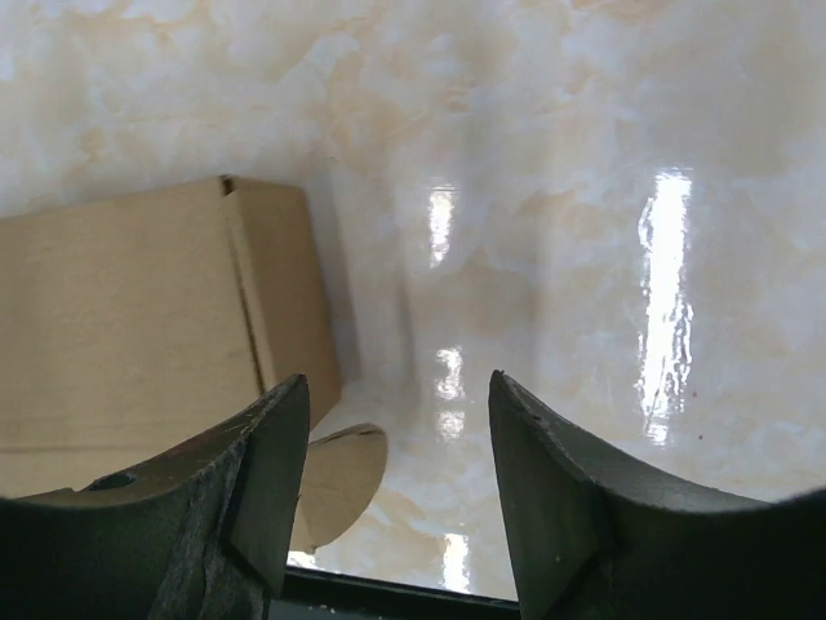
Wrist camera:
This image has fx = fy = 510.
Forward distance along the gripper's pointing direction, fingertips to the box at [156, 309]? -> 32 mm.
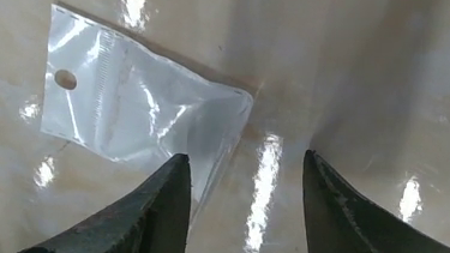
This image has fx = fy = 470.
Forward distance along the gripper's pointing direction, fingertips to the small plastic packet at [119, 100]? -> 23 mm.
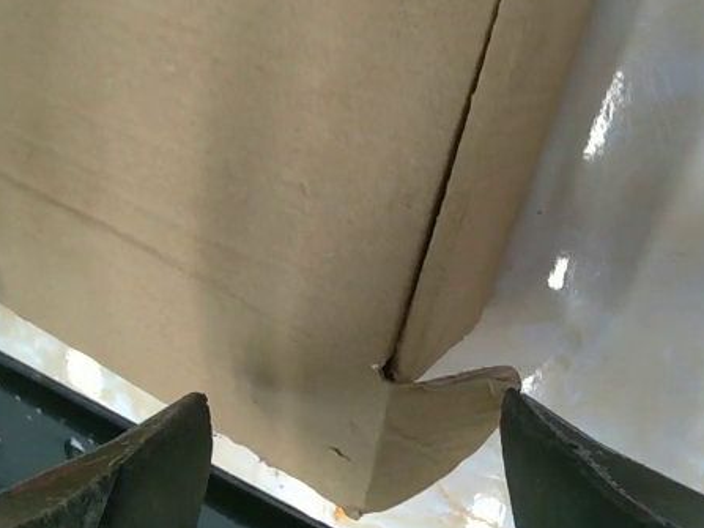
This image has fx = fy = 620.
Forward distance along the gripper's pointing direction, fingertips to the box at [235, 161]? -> 31 mm.
